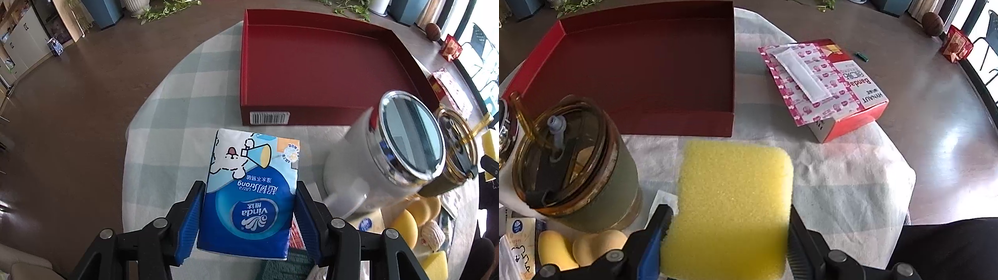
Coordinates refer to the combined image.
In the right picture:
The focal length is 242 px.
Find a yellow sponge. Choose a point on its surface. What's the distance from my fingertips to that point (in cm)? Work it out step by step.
Where the fingertips would meet: at (727, 215), depth: about 12.9 cm
Yellow sponge: at (735, 211), depth: about 9.7 cm
Ahead = object depth - fingertip depth = 9.7 - 12.9 = -3.2 cm
Right of the fingertips: about 0.3 cm
Down from the fingertips: about -1.1 cm
Straight-line distance = sqrt(ahead^2 + right^2 + down^2) = sqrt((-3.2)^2 + 0.3^2 + (-1.1)^2) = 3.4 cm
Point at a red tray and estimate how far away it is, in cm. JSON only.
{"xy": [645, 64], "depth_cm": 32.3}
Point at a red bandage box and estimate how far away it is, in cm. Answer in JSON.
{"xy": [839, 92], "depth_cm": 24.2}
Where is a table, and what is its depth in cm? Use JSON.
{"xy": [842, 183], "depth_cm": 23.9}
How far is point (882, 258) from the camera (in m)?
0.20
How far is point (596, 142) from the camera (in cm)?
13.1
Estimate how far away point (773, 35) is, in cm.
36.9
